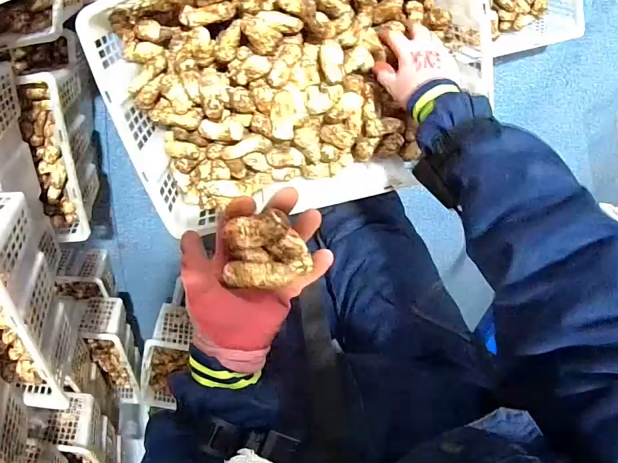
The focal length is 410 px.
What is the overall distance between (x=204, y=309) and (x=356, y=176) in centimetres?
32.5

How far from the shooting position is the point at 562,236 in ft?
0.95

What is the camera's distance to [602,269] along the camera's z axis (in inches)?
9.49

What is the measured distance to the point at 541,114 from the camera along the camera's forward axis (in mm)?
1013

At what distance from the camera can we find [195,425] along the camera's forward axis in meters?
0.31

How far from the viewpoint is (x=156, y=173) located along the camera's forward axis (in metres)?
0.52

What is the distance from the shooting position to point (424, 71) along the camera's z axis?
43.0 cm

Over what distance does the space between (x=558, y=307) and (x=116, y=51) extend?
1.785 ft

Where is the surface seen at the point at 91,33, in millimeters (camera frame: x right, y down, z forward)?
(-251, -233, 388)

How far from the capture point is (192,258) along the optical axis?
295 millimetres

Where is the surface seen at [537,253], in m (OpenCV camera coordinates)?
(0.187, 0.016, 0.299)

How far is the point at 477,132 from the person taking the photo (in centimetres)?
36.3

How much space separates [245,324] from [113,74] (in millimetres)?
349

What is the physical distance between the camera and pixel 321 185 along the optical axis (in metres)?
0.58

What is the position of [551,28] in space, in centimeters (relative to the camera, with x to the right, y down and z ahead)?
(57.2, -49.2, 76.3)
